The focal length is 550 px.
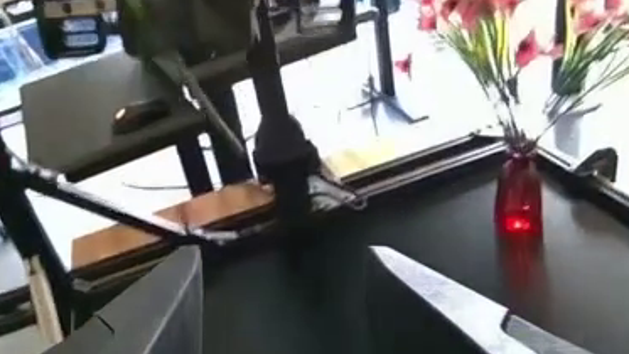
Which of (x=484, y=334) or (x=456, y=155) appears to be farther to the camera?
(x=456, y=155)

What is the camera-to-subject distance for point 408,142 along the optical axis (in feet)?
3.157

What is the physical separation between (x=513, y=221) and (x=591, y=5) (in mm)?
299

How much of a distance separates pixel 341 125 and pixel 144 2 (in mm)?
2517

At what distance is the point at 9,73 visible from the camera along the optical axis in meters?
3.022

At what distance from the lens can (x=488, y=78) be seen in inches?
22.72

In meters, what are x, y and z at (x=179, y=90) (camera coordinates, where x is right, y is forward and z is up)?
(-0.290, 1.144, 0.186)

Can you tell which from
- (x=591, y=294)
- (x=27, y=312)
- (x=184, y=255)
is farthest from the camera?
(x=27, y=312)

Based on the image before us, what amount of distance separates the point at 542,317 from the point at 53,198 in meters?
0.595

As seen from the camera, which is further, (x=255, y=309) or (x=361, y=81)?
(x=361, y=81)

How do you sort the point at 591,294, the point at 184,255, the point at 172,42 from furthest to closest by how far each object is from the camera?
the point at 591,294 → the point at 172,42 → the point at 184,255

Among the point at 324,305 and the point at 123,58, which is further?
the point at 123,58

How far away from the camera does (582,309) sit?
0.635 m

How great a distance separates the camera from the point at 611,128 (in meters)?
2.523

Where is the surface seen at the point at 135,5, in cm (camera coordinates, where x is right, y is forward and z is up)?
(-9.8, 28.7, 9.3)

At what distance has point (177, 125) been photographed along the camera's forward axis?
3.535ft

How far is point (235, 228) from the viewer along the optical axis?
2.770ft

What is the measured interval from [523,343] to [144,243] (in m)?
0.808

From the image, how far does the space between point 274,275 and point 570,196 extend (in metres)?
0.422

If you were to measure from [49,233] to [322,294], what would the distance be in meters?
0.377

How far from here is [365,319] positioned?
662mm

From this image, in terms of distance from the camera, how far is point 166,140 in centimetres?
107.3

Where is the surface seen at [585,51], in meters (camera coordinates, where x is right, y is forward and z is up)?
(0.263, 0.572, 0.123)
